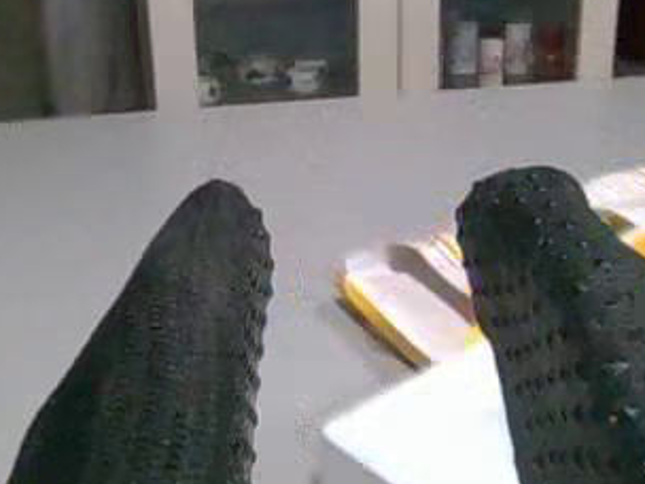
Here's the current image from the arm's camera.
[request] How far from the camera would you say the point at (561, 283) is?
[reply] 3.1 in.
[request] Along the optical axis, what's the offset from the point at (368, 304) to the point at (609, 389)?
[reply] -14.5 in.
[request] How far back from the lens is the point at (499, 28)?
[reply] 52.5 in.
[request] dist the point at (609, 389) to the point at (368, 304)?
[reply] 14.5 in.
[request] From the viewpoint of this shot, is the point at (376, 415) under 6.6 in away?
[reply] No.
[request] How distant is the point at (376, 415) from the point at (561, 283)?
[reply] 10.0 in.
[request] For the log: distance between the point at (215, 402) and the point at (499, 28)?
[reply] 52.8 in.
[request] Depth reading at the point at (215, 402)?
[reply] 2.7 in.
